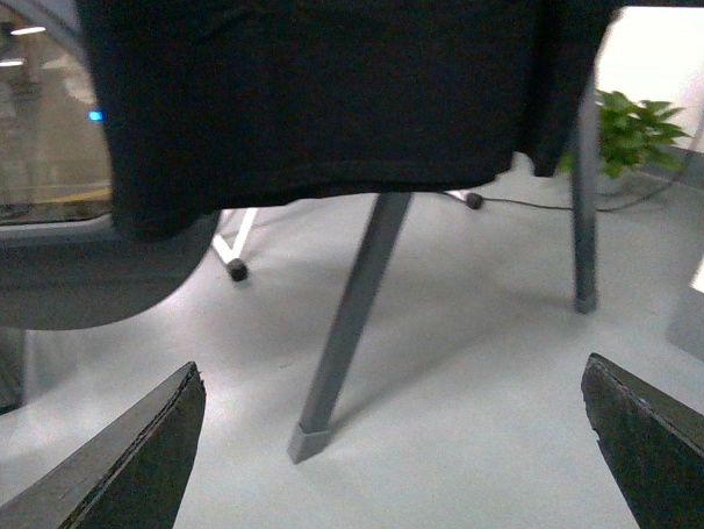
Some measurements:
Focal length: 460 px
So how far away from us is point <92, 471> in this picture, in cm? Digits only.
6.7
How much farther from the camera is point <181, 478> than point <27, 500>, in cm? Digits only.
2.5
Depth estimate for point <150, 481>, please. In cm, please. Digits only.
7.7
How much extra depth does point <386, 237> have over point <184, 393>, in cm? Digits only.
41.2
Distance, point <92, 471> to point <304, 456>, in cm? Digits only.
68.3
